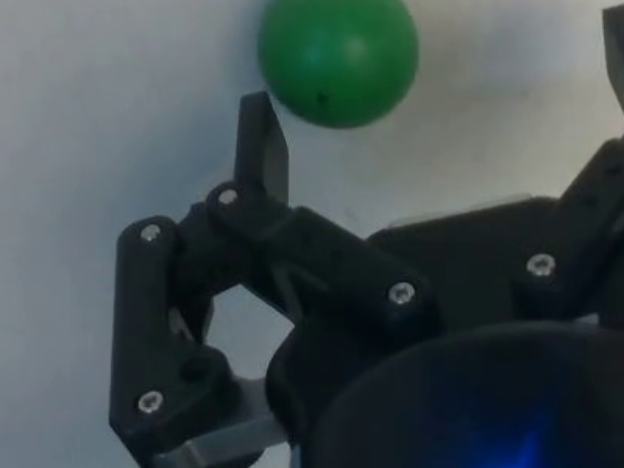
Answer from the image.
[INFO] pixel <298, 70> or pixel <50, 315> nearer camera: Pixel <298, 70>.
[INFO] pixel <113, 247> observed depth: 332 millimeters.
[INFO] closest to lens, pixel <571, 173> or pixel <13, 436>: Pixel <571, 173>.
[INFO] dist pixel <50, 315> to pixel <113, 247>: 43 millimeters.
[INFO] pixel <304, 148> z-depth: 305 millimeters.
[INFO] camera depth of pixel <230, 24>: 275 millimeters.
